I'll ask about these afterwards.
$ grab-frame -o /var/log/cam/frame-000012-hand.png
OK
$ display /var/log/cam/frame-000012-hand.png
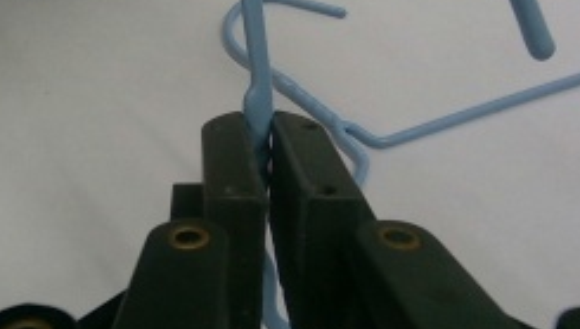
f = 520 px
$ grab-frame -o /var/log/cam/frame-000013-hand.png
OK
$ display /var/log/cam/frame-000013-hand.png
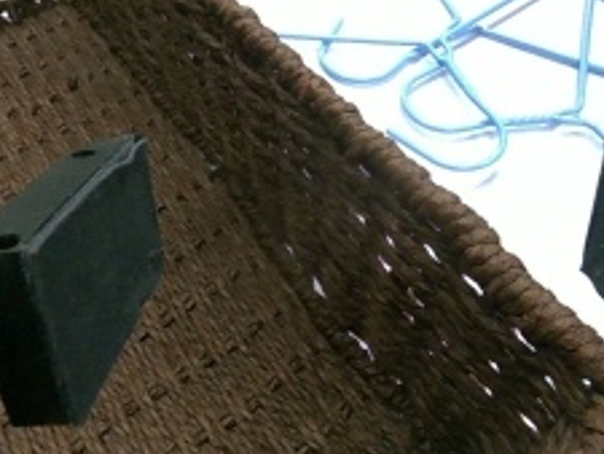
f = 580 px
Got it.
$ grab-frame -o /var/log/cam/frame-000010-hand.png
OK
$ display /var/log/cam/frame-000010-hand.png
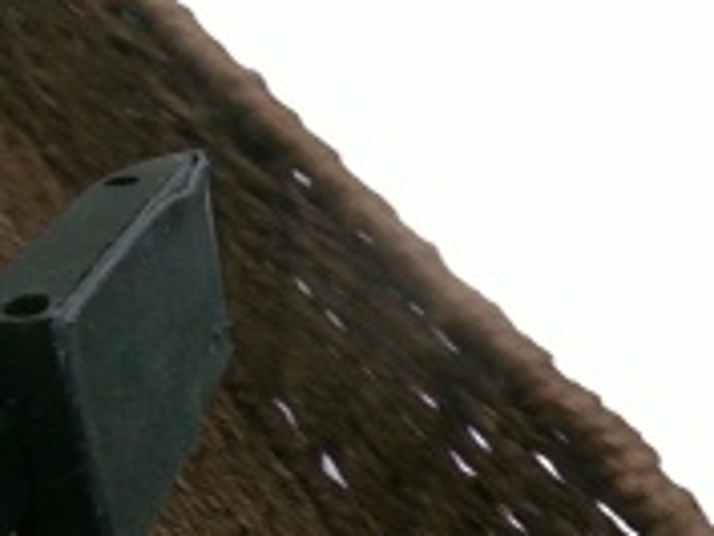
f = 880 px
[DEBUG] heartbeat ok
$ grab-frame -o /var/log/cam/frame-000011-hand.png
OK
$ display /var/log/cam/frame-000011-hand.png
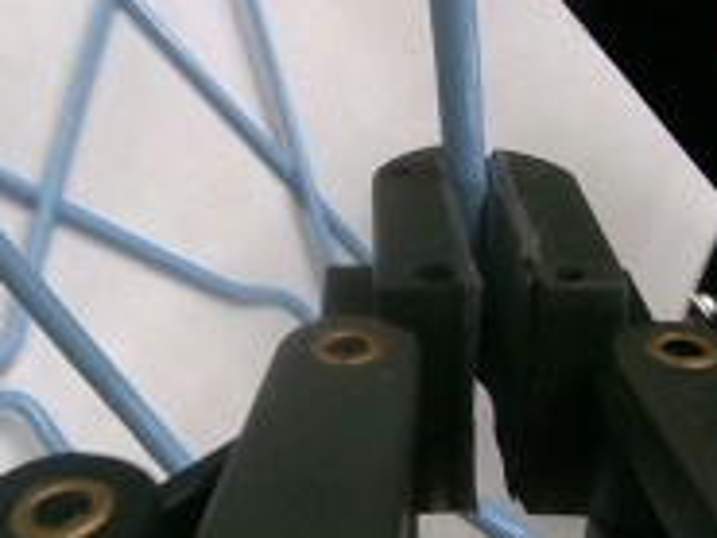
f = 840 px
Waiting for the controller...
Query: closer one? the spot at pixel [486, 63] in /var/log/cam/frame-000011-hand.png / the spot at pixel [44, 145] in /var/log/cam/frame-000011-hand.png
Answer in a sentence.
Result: The spot at pixel [44, 145] in /var/log/cam/frame-000011-hand.png is nearer the lens.
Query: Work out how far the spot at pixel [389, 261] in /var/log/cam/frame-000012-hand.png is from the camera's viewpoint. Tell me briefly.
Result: Around 7.0 cm.
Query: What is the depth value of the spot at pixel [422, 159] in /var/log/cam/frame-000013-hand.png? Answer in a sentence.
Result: It's roughly 30.1 cm from the lens.
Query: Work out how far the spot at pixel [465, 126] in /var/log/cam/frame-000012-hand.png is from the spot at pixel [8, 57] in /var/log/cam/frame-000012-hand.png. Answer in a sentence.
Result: They're about 21.3 cm apart.
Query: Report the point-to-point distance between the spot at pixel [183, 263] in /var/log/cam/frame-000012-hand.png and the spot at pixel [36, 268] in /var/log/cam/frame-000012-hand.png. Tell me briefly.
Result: Around 15.0 cm.
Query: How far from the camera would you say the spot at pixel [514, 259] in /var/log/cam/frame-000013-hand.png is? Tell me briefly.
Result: Roughly 12.4 cm from the viewpoint.
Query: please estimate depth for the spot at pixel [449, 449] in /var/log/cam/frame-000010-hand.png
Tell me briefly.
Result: Close to 17.0 cm.
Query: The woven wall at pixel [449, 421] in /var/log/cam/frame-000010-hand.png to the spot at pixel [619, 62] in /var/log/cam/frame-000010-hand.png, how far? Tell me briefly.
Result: Just about 26.4 cm.
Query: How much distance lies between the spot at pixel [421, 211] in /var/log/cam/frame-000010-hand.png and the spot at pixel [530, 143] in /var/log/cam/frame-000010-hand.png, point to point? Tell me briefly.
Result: About 6.0 cm.
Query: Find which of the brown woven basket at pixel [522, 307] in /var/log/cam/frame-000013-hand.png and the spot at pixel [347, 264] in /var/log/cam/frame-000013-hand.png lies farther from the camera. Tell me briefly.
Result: The spot at pixel [347, 264] in /var/log/cam/frame-000013-hand.png.
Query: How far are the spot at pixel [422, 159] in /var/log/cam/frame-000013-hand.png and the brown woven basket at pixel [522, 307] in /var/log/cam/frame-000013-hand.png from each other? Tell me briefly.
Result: About 18.9 cm.
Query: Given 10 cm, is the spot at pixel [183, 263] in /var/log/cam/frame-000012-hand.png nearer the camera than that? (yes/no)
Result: Yes.
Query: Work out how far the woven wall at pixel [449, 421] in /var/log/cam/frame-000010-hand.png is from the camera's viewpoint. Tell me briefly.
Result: Looks like 16.4 cm.
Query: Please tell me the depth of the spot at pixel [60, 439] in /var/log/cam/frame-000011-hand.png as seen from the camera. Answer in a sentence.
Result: It's 20.1 cm away.
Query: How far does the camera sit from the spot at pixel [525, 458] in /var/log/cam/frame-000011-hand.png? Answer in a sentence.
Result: The spot at pixel [525, 458] in /var/log/cam/frame-000011-hand.png sits about 9.0 cm away.
